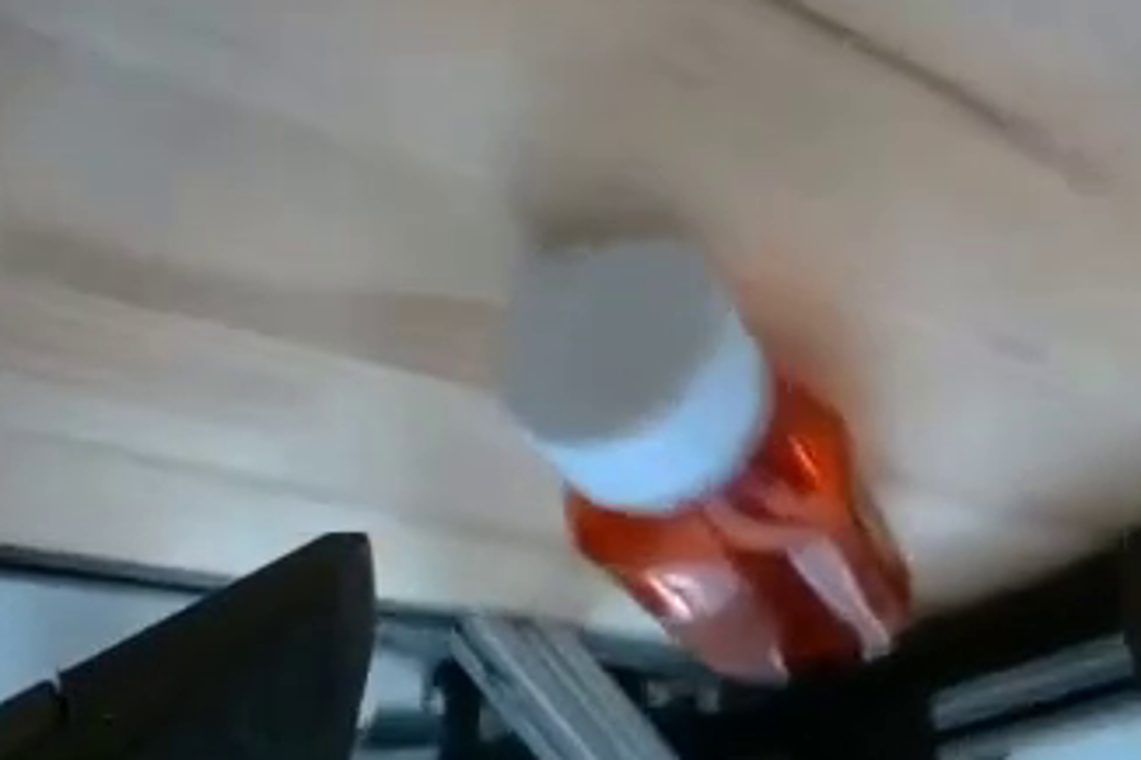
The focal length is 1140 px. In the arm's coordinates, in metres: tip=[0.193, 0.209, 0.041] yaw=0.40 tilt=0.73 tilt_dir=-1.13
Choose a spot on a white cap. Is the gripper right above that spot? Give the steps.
White cap: pixel (642, 394)
Where the gripper would land: (743, 156)
Gap right in the picture ≈ -0.013 m
Gap up in the picture ≈ -0.013 m
Picture right, in the arm's axes = (cos(yaw), sin(yaw)) = (cos(0.40), sin(0.40)) = (0.921, 0.389)
Picture up, in the arm's axes = (-sin(yaw), cos(yaw)) = (-0.389, 0.921)
Move = gap right * picture right + gap up * picture up = -0.013 * (0.921, 0.389) + (-0.013) * (-0.389, 0.921) = (-0.007, -0.017) m
Goal = tip + move = (0.193, 0.209) + (-0.007, -0.017) = (0.186, 0.192) m
Length of the move = sqrt((-0.007)^2 + (-0.017)^2) = 0.018 m
Lined up (within 0.02 m)? 0.018 < 0.02, so yes
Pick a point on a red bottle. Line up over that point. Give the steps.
Red bottle: pixel (726, 523)
Where the gripper would land: (743, 156)
Gap right in the picture ≈ -0.002 m
Gap up in the picture ≈ -0.043 m
Picture right, in the arm's axes = (cos(yaw), sin(yaw)) = (cos(0.40), sin(0.40)) = (0.921, 0.389)
Picture up, in the arm's axes = (-sin(yaw), cos(yaw)) = (-0.389, 0.921)
Move = gap right * picture right + gap up * picture up = -0.002 * (0.921, 0.389) + (-0.043) * (-0.389, 0.921) = (0.015, -0.040) m
Goal = tip + move = (0.193, 0.209) + (0.015, -0.040) = (0.208, 0.169) m
Length of the move = sqrt(0.015^2 + (-0.040)^2) = 0.043 m
Lined up to begin with (within 0.02 m)? 0.043 >= 0.02, so no
